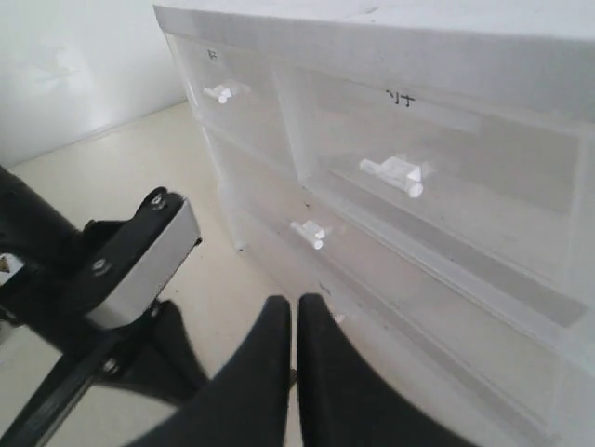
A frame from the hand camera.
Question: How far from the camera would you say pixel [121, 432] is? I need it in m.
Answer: 0.318 meters

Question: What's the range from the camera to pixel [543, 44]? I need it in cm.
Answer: 10.0 centimeters

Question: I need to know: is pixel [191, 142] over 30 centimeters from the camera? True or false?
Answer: True

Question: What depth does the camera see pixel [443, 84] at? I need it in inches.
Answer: 5.0 inches

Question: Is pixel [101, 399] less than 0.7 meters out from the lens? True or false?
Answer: True

